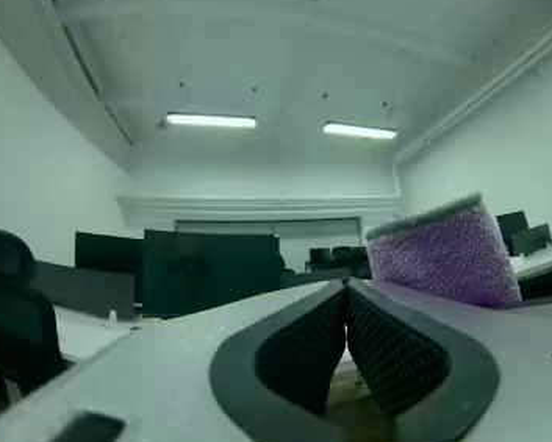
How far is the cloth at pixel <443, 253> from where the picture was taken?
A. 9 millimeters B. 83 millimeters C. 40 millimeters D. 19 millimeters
B
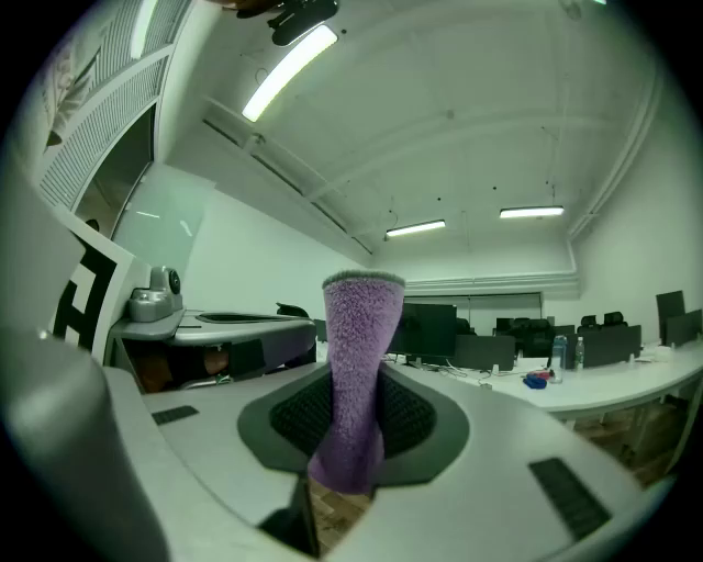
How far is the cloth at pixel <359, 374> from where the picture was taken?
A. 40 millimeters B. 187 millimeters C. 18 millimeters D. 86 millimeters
D
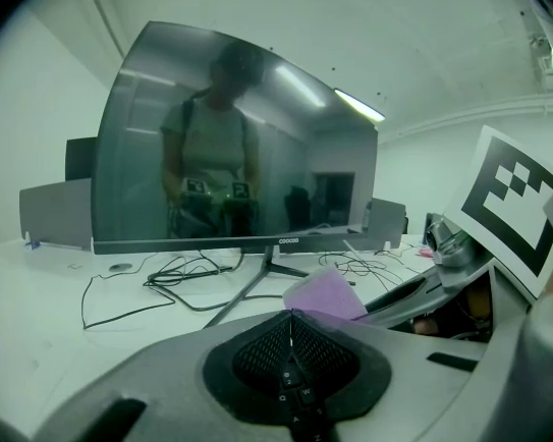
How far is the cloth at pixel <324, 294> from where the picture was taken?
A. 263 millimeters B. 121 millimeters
B
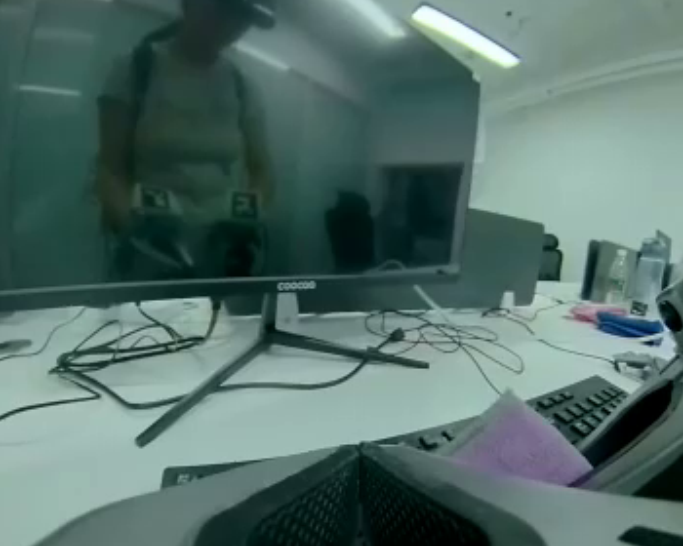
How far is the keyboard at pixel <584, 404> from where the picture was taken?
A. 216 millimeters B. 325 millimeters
A
